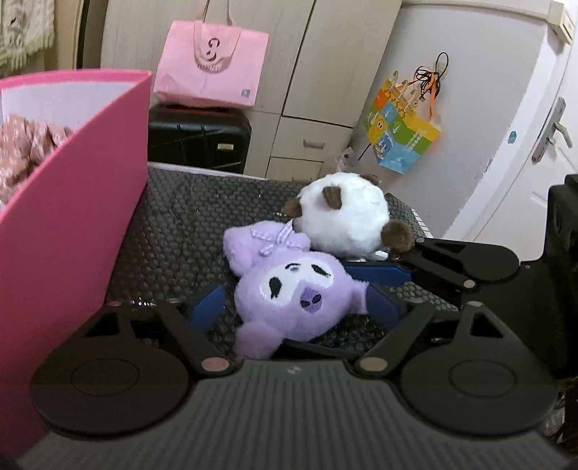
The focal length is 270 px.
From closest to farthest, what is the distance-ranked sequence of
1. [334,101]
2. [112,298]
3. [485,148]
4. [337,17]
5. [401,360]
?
[401,360] → [112,298] → [485,148] → [337,17] → [334,101]

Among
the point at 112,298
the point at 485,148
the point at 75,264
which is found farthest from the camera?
the point at 485,148

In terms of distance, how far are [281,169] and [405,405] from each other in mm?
1154

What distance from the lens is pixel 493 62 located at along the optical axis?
463 millimetres

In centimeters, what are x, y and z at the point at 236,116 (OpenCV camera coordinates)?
(-17.5, -33.8, 79.4)

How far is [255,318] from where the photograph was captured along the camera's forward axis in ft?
0.47

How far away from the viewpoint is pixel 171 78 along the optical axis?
642mm

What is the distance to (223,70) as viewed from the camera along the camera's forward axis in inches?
26.97

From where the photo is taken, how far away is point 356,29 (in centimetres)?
80.0

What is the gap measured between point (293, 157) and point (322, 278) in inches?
40.36

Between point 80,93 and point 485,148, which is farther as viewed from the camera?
point 485,148

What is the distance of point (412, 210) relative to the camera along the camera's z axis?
0.36 metres

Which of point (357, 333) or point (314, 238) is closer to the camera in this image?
point (357, 333)

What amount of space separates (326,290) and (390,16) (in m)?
1.12

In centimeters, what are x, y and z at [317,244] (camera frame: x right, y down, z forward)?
(1.9, 1.6, 20.4)

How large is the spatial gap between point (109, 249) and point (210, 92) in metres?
0.69

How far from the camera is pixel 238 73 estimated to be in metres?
0.70

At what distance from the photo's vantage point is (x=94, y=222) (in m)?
0.12

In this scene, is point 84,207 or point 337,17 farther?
point 337,17

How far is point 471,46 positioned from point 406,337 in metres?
0.86

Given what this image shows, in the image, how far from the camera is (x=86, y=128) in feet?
0.30

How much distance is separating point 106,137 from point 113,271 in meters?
0.10

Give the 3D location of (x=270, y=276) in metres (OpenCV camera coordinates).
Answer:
(-0.013, 0.031, 0.157)
